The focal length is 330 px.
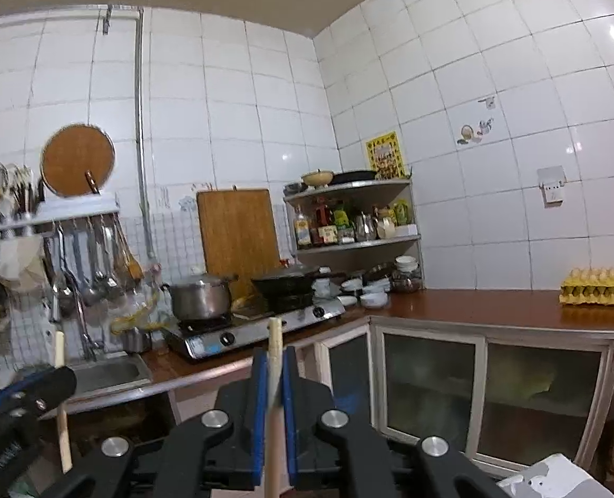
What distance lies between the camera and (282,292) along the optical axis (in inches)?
55.03

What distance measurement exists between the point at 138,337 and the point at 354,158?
1707mm

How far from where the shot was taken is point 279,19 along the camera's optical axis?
1915mm

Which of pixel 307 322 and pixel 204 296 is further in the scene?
pixel 307 322

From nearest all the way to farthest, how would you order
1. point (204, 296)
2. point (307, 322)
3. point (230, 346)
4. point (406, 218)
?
point (230, 346) → point (204, 296) → point (307, 322) → point (406, 218)

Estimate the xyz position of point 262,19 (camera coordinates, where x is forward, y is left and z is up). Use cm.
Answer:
(188.6, 26.2, 164.8)

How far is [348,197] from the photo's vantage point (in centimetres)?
187.9

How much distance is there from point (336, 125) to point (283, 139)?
19.60 inches

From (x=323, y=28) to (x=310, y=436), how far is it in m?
2.717

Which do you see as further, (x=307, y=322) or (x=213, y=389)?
(x=307, y=322)

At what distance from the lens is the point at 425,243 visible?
5.912 feet

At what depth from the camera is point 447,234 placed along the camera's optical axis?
66.17 inches

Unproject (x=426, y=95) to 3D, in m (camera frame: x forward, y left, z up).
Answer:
(1.640, -0.706, 0.890)

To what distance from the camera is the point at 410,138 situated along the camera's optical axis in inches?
70.27

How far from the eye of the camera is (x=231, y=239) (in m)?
1.643

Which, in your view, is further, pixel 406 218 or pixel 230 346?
pixel 406 218

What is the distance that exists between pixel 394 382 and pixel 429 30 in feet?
6.350

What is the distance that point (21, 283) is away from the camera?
35.32 inches

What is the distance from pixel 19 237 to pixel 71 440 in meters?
0.816

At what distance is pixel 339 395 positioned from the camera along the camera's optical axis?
4.279 feet

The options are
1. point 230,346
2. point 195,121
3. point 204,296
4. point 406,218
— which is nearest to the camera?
point 230,346

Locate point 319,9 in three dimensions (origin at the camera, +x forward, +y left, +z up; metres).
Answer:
(1.867, -0.142, 1.718)

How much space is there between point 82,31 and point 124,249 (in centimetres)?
130.9
